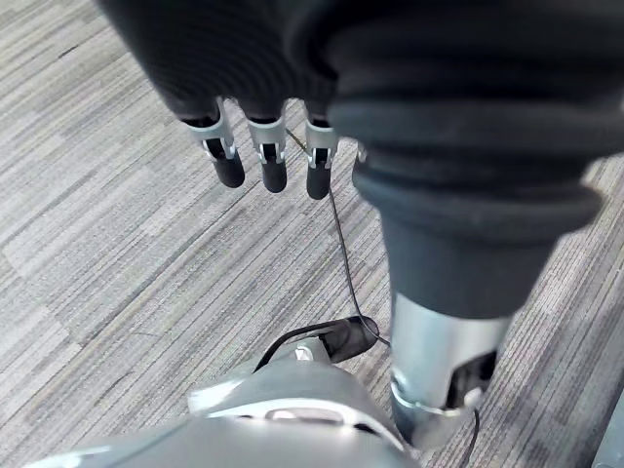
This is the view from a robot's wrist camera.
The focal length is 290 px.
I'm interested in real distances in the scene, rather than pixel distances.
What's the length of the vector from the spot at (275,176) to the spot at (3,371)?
approx. 686 mm
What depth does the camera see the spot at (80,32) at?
approx. 743 mm
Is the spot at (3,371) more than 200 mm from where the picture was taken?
yes
